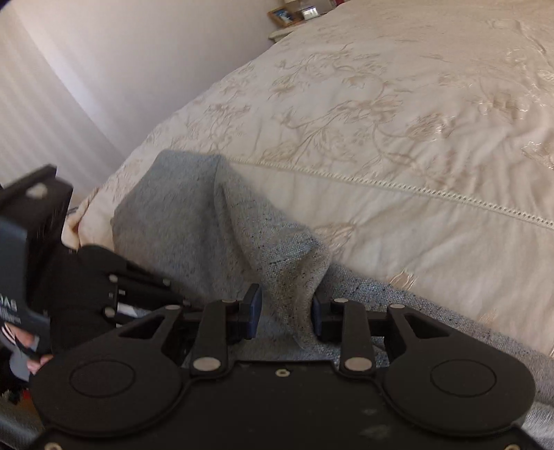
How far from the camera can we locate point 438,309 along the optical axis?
13.3 cm

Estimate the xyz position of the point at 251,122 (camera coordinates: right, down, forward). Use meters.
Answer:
(-0.053, -0.169, 0.395)

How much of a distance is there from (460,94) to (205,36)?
5.124 ft

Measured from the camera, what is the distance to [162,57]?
1098mm

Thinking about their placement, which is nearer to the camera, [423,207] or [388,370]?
[388,370]

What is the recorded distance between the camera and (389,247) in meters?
0.181

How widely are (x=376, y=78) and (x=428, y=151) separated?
0.635ft

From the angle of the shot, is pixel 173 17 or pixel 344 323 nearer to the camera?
pixel 344 323

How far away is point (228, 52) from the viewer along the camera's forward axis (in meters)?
1.360

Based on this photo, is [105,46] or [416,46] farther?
[105,46]

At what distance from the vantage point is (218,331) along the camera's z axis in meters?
0.071

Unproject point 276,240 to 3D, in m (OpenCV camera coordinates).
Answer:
(-0.005, 0.008, 0.165)

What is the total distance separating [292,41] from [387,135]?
70.9 centimetres

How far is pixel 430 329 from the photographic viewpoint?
7.0 cm

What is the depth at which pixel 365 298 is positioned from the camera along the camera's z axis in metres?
0.138

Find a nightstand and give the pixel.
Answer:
(280, 35)

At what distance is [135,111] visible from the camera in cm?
112.2

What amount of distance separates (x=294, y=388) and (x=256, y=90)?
538mm
